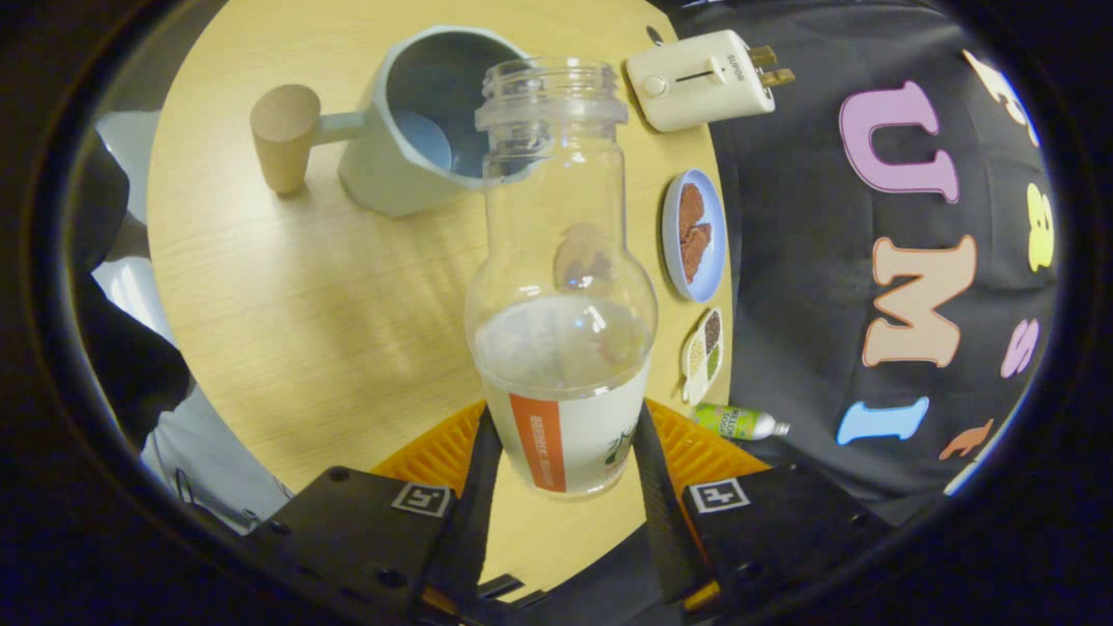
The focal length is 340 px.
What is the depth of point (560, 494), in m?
0.121
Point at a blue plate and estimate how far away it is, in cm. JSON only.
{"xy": [699, 291], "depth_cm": 45.6}
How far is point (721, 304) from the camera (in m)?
0.569
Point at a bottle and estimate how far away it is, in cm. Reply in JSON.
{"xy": [561, 296], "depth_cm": 8.6}
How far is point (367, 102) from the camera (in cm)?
8.7
